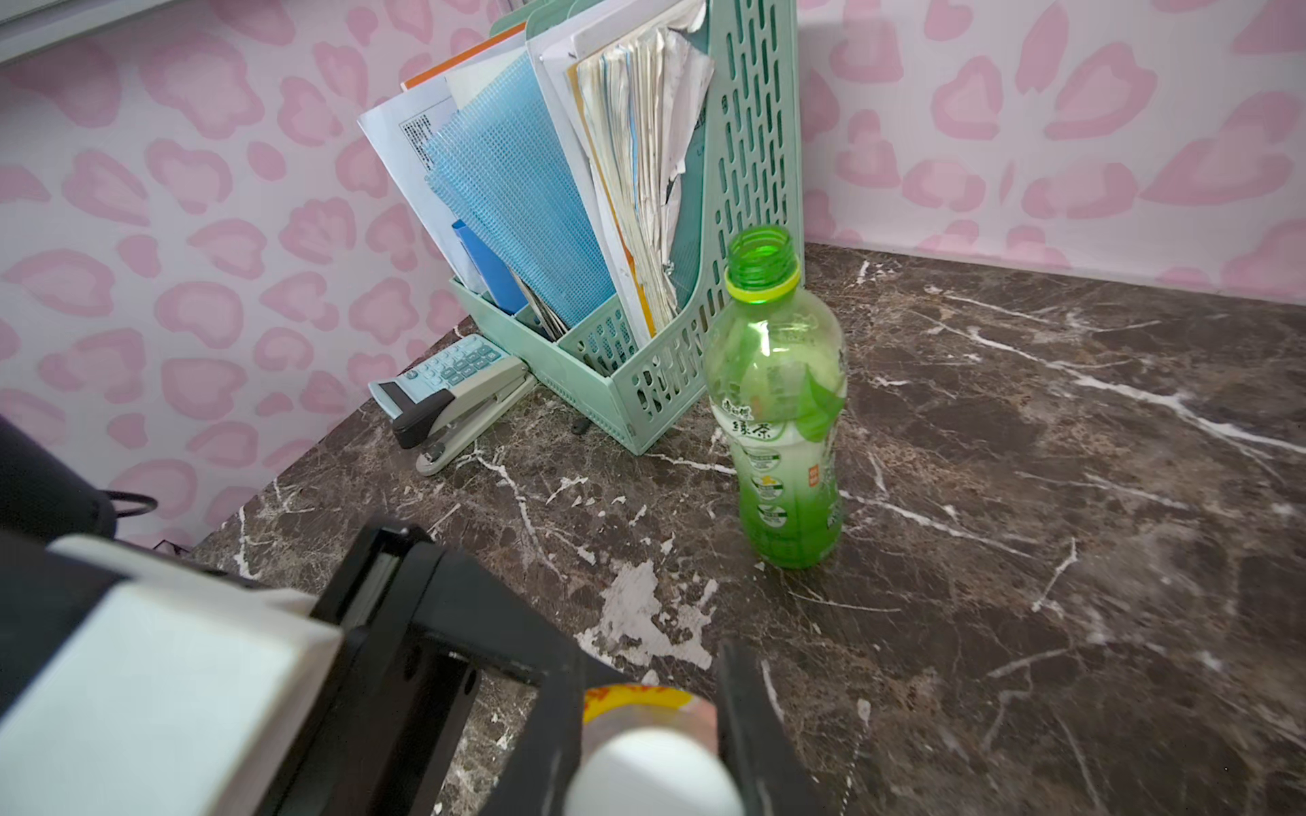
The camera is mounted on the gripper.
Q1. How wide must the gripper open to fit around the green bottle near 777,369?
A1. ~6.2 centimetres.

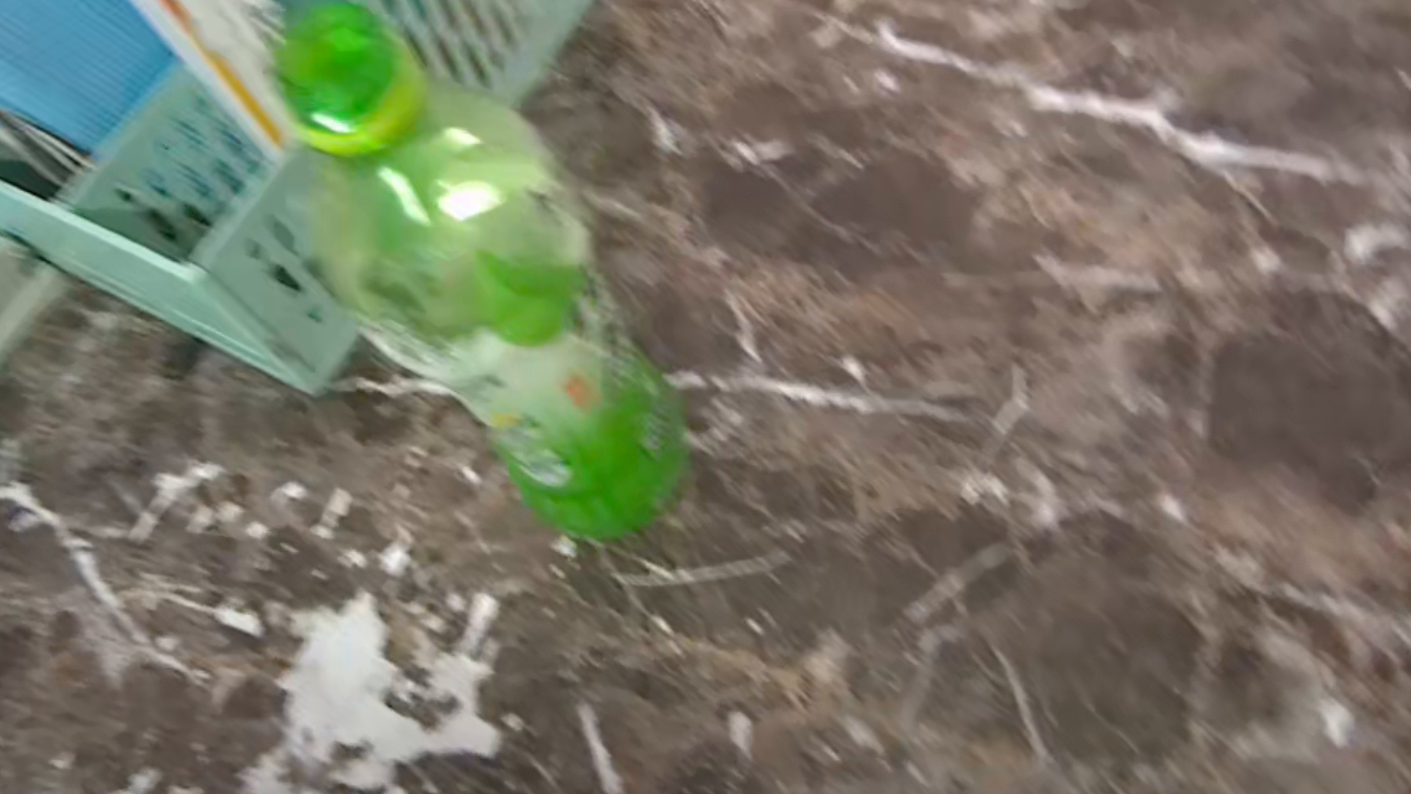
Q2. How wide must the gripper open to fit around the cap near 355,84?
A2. ~2.9 centimetres.

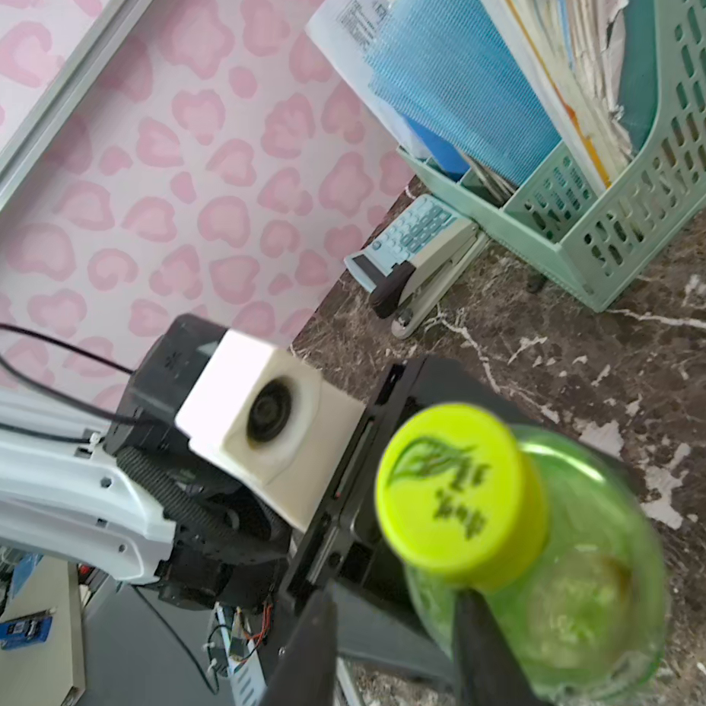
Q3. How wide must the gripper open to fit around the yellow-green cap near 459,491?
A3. ~2.9 centimetres.

